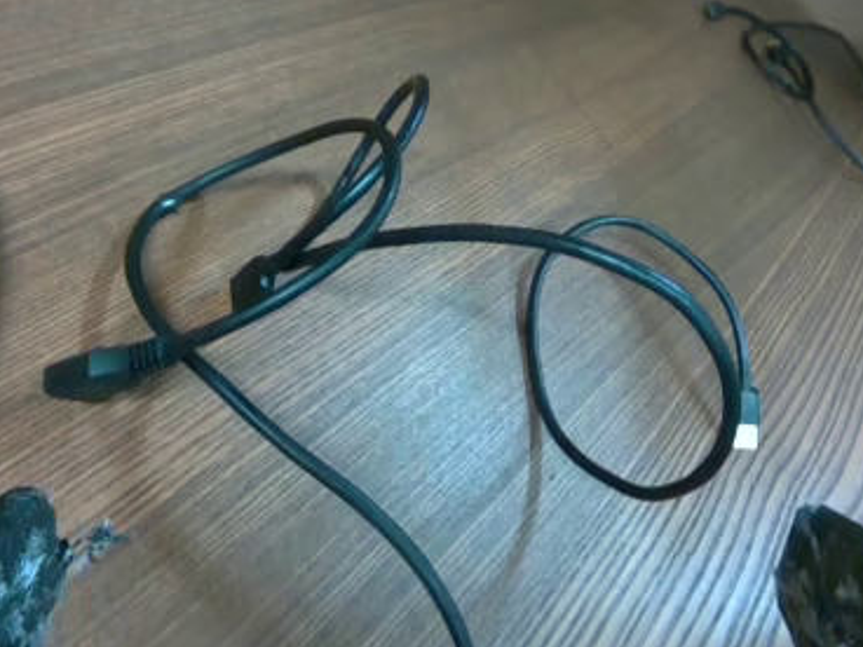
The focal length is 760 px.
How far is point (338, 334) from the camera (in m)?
0.315
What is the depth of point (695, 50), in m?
0.618
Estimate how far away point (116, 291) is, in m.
0.275
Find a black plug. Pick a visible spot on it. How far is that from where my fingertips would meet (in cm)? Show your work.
Where the fingertips would meet: pixel (423, 535), depth ≈ 9.5 cm
Black plug: pixel (87, 378), depth ≈ 24.0 cm
Forward = object depth - fingertip depth = 24.0 - 9.5 = 14.5 cm
Right of the fingertips ≈ -10.8 cm
Down from the fingertips ≈ 0.2 cm
Distance = √(forward² + right² + down²) = √(14.5² + (-10.8)² + 0.2²) = 18.1 cm
